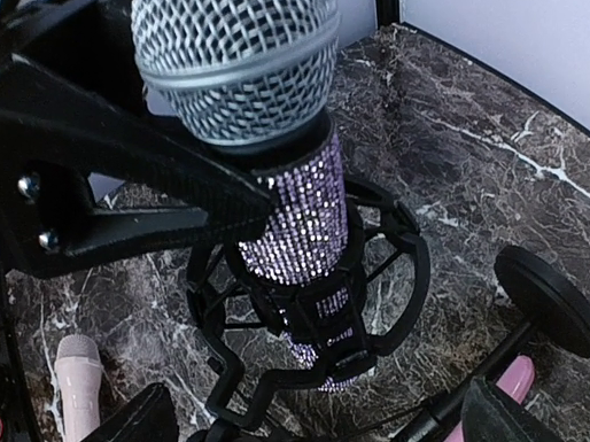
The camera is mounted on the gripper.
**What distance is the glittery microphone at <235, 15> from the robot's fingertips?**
I'd put it at 94 millimetres.

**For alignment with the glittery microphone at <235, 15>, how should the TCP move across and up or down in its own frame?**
Go 16 millimetres to the left and 91 millimetres up.

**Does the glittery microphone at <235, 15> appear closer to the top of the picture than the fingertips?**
Yes.

